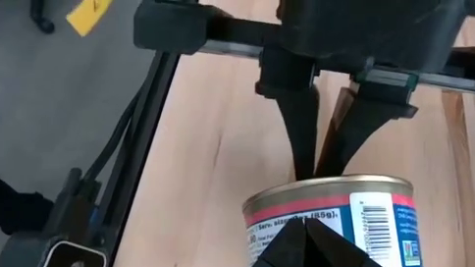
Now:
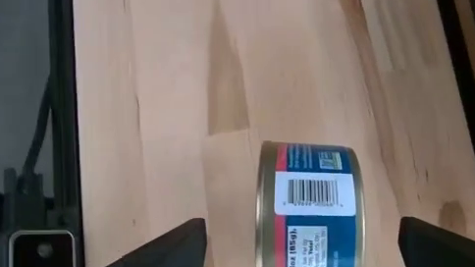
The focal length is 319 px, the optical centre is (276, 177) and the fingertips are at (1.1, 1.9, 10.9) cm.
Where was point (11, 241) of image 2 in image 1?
[53, 248]
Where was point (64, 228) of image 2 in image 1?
[101, 249]
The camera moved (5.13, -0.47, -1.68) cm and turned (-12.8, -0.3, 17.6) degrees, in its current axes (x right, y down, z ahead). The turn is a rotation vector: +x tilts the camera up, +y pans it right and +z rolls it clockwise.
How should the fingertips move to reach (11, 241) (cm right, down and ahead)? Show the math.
Match in image 1: (53, 248)
Lens distortion: small
With the camera's turn undone = (53, 248) rotated by (12.8, 0.3, -17.6) degrees = (85, 237)
Parallax in x = 85 - 11 = 74 px
Pixels from centre = 85 - 276 = -191 px
Depth = (focal length · move right - pixels from centre · move ahead) / parallax = (319 · 5.13 - (-191) · (-1.68)) / 74 = (1636.47 - 320.88) / 74 = 1315.59 / 74 = 17.8 cm
Right of the camera ≈ -15.0 cm
Down from the camera ≈ 3.6 cm
Offset = (right, down, depth) - fingertips = (-15.0, 3.6, 17.8) - (1.1, 1.9, 10.9) = (-16.1, 1.7, 6.9) cm
Would closing now pinch that exact spot? no
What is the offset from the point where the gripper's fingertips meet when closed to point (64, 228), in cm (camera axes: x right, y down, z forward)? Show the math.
Match in image 1: (101, 249)
Lens distortion: small
With the camera's turn undone = (101, 249) rotated by (12.8, 0.3, -17.6) degrees = (128, 224)
Parallax in x = 128 - 64 = 64 px
Pixels from centre = 128 - 276 = -148 px
Depth = (focal length · move right - pixels from centre · move ahead) / parallax = (319 · 5.13 - (-148) · (-1.68)) / 64 = (1636.47 - 248.64) / 64 = 1387.83 / 64 = 21.7 cm
Right of the camera ≈ -14.6 cm
Down from the camera ≈ 3.5 cm
Offset = (right, down, depth) - fingertips = (-14.6, 3.5, 21.7) - (1.1, 1.9, 10.9) = (-15.7, 1.6, 10.8) cm
Would closing now pinch that exact spot? no
